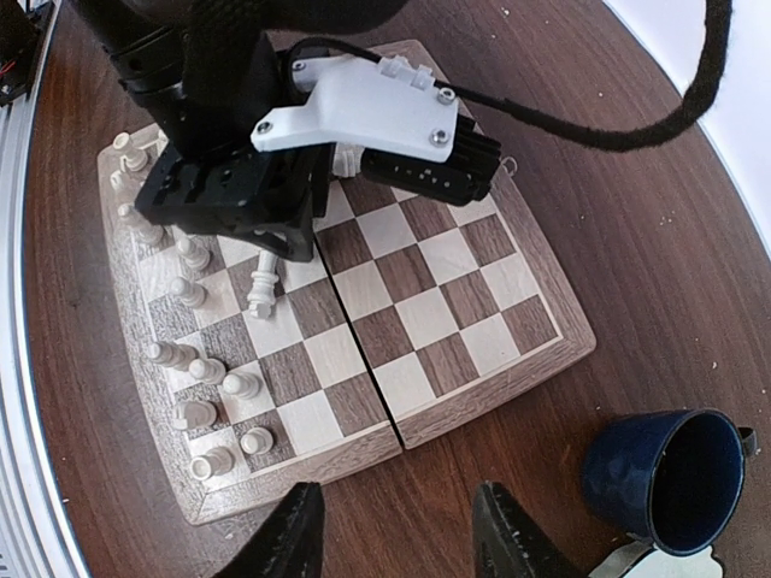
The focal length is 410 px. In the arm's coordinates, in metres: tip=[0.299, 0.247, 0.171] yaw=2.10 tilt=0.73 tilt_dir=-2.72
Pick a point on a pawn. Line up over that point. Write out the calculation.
Pawn: pixel (210, 372)
Going straight down, the gripper lands at: (376, 453)
Gap right in the image ≈ -0.096 m
Gap up in the image ≈ 0.044 m
Image right, in the arm's axes = (cos(yaw), sin(yaw)) = (cos(2.10), sin(2.10)) = (-0.505, 0.863)
Image up, in the arm's axes = (-sin(yaw), cos(yaw)) = (-0.863, -0.505)
Move = gap right × image right + gap up × image up = -0.096 × (-0.505, 0.863) + 0.044 × (-0.863, -0.505) = (0.011, -0.105) m
Goal = tip + move = (0.299, 0.247) + (0.011, -0.105) = (0.310, 0.142) m
Length of the move = √(0.011² + (-0.105)²) = 0.106 m
Lined up before moving (within 0.02 m)? 0.106 ≥ 0.02, so no
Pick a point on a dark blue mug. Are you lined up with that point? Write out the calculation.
Dark blue mug: pixel (663, 472)
Going straight down, the gripper lands at: (376, 453)
Gap right in the image ≈ 0.212 m
Gap up in the image ≈ -0.040 m
Image right, in the arm's axes = (cos(yaw), sin(yaw)) = (cos(2.10), sin(2.10)) = (-0.505, 0.863)
Image up, in the arm's axes = (-sin(yaw), cos(yaw)) = (-0.863, -0.505)
Move = gap right × image right + gap up × image up = 0.212 × (-0.505, 0.863) + (-0.040) × (-0.863, -0.505) = (-0.073, 0.203) m
Goal = tip + move = (0.299, 0.247) + (-0.073, 0.203) = (0.226, 0.450) m
Length of the move = √((-0.073)² + 0.203²) = 0.216 m
Lined up (within 0.02 m)? 0.216 ≥ 0.02, so no
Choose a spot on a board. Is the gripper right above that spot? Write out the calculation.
Board: pixel (453, 298)
Going straight down, the gripper lands at: (376, 453)
Gap right in the image ≈ 0.049 m
Gap up in the image ≈ 0.091 m
Image right, in the arm's axes = (cos(yaw), sin(yaw)) = (cos(2.10), sin(2.10)) = (-0.505, 0.863)
Image up, in the arm's axes = (-sin(yaw), cos(yaw)) = (-0.863, -0.505)
Move = gap right × image right + gap up × image up = 0.049 × (-0.505, 0.863) + 0.091 × (-0.863, -0.505) = (-0.103, -0.004) m
Goal = tip + move = (0.299, 0.247) + (-0.103, -0.004) = (0.196, 0.243) m
Length of the move = √((-0.103)² + (-0.004)²) = 0.103 m
Lined up (within 0.02 m)? 0.103 ≥ 0.02, so no
